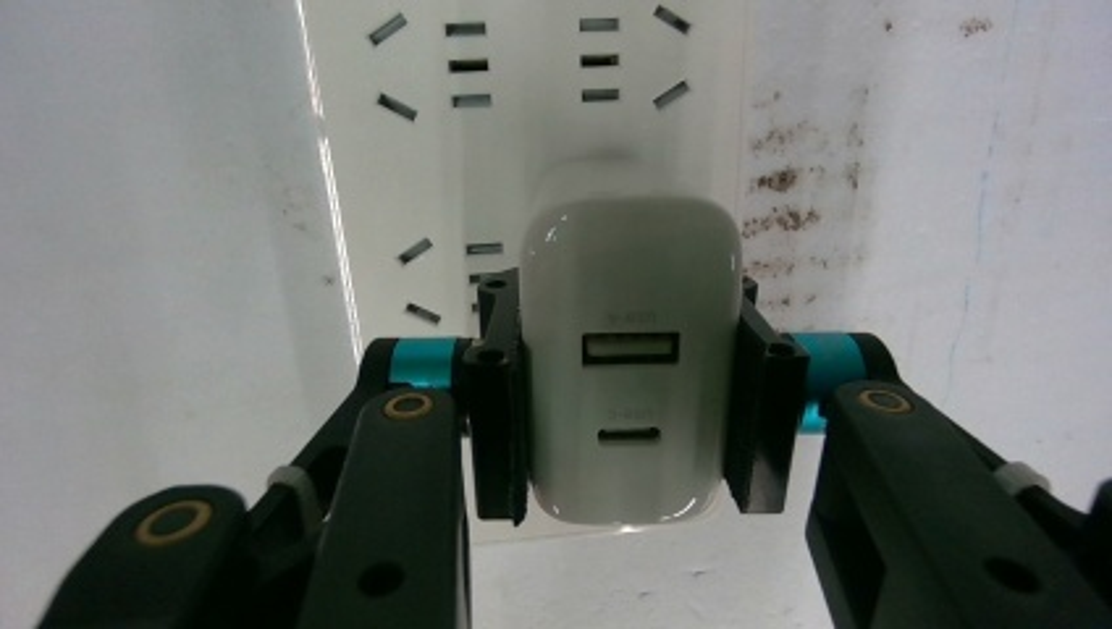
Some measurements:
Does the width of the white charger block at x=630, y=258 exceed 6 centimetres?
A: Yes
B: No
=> B
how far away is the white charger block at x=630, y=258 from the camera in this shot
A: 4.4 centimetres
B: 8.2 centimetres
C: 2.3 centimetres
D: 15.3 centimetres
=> B
